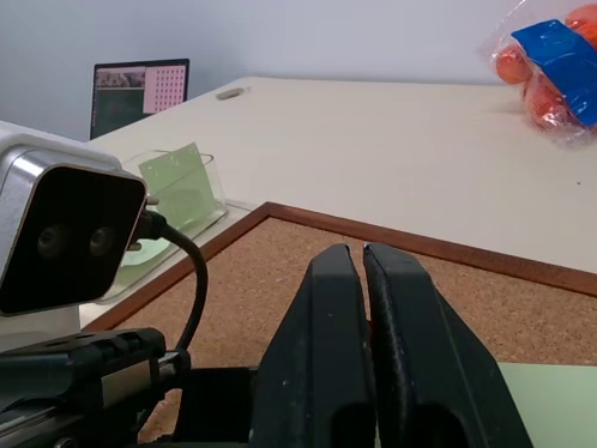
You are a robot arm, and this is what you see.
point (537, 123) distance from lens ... 0.436 meters
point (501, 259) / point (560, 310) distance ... 0.049 meters
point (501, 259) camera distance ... 0.277 meters
